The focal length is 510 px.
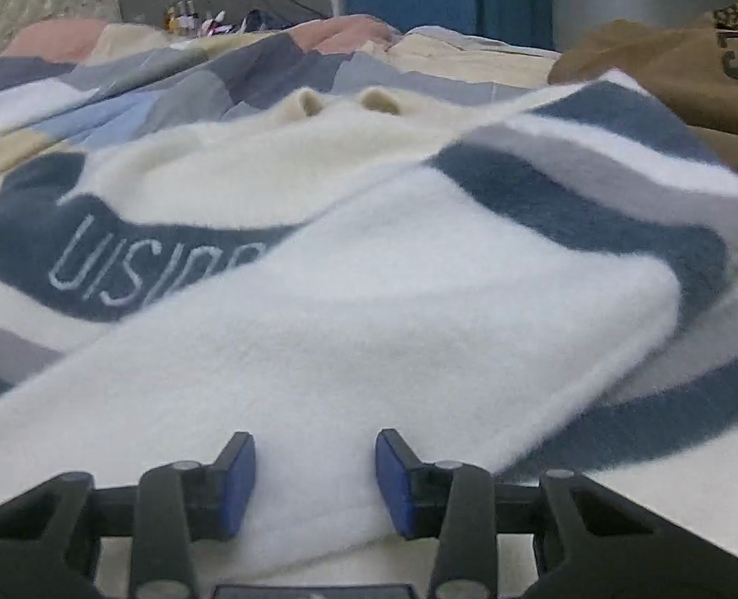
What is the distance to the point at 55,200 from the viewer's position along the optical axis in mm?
324

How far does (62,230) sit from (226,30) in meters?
1.343

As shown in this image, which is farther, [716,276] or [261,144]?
[261,144]

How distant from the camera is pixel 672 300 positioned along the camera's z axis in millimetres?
173

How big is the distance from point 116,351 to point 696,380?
0.227 meters

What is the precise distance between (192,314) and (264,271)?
4.0cm

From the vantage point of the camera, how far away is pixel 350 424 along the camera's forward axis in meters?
0.159

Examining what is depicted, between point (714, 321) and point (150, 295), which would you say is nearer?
point (714, 321)

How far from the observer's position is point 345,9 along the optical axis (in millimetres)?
1396

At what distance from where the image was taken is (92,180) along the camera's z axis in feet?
1.082

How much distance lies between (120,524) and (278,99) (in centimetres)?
58.0

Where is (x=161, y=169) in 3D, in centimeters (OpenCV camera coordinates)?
(-15.3, -10.0, 35.4)

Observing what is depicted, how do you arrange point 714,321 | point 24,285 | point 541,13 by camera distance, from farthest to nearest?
point 541,13 → point 24,285 → point 714,321

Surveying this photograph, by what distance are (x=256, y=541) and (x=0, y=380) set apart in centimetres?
17.7

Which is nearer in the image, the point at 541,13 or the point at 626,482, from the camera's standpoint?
the point at 626,482

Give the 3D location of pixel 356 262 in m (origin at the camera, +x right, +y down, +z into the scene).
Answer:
(-0.005, -0.016, 0.219)

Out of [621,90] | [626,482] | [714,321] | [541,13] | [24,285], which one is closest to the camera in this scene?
[626,482]

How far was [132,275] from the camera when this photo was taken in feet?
0.926

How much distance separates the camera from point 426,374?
16.6 cm

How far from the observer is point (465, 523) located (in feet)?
0.254

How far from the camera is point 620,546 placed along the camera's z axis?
6.3 centimetres

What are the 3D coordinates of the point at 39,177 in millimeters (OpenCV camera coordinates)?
(-284, -112, 372)

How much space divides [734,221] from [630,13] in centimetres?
221.4
